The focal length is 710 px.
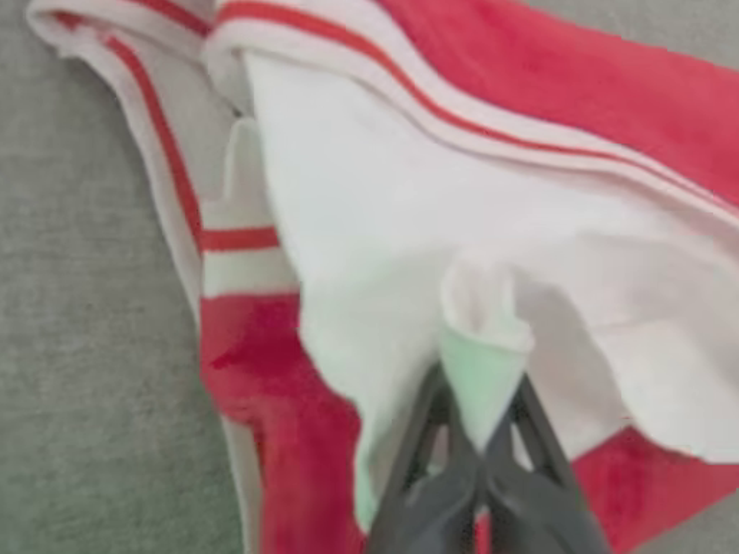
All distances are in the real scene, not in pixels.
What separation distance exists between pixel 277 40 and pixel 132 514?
0.08 m

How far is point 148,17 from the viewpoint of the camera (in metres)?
0.14

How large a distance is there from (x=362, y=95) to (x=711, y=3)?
8.76 inches

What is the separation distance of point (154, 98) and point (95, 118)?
0.01m

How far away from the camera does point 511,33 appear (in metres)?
0.18

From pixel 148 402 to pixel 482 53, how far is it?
0.11 m

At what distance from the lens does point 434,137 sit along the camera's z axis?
128mm

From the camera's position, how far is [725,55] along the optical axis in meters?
0.26

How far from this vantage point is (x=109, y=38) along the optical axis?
0.14 m

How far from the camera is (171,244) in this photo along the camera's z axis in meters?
0.14

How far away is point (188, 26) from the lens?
0.443 feet

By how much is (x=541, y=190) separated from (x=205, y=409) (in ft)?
0.25

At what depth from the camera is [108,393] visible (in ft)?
0.41

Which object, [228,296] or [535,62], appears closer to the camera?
[228,296]

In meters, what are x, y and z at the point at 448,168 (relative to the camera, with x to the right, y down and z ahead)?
(0.014, -0.020, 0.128)

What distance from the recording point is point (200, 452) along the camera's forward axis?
0.13m

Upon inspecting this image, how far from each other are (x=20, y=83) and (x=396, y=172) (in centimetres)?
7.0

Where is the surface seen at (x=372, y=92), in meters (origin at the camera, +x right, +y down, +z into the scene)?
(0.000, -0.031, 0.122)

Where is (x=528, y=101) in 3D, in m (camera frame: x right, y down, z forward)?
(0.040, -0.045, 0.177)
